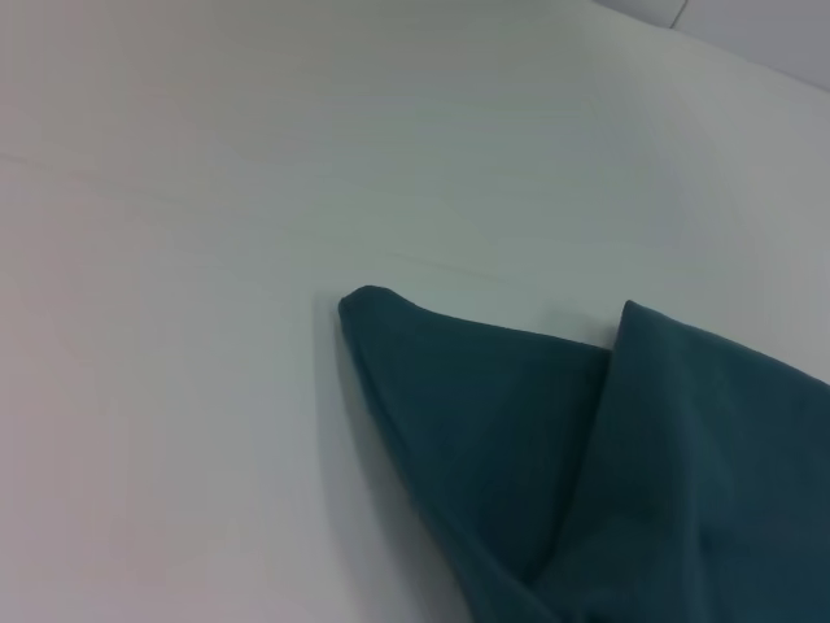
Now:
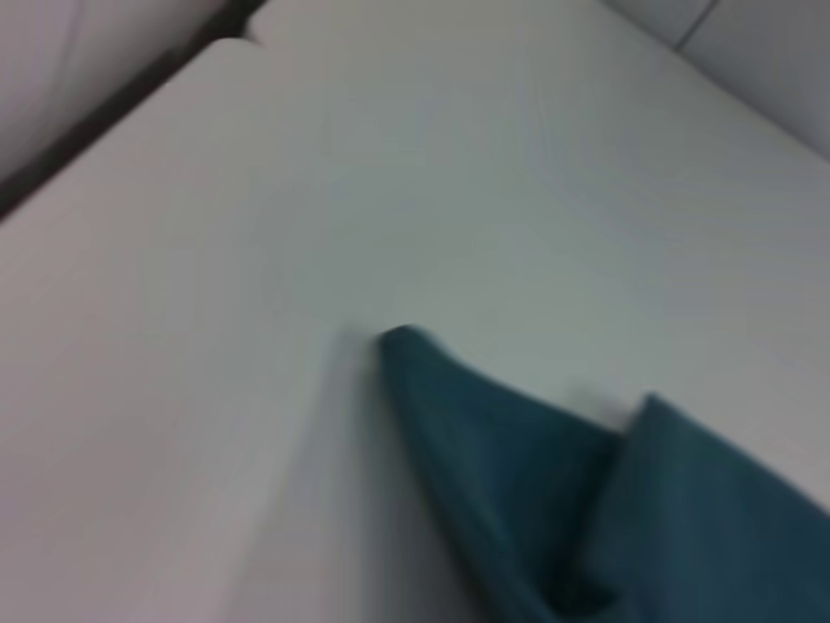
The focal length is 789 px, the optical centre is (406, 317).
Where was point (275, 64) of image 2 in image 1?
out of view
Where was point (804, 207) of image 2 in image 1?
[549, 45]
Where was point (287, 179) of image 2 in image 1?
out of view
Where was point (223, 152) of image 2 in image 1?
out of view
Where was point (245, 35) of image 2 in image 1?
out of view
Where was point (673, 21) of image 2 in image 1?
out of view
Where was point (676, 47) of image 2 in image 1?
out of view
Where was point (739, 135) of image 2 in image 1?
out of view
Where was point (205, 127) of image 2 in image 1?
out of view
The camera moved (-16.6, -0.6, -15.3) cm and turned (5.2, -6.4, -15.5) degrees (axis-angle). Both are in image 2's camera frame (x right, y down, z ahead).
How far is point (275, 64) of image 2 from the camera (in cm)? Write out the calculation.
Same point in image 1: out of view, so can't triangulate
Depth ≈ 46.1 cm
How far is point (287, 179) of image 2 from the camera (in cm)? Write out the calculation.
Same point in image 1: out of view, so can't triangulate
Depth ≈ 39.0 cm
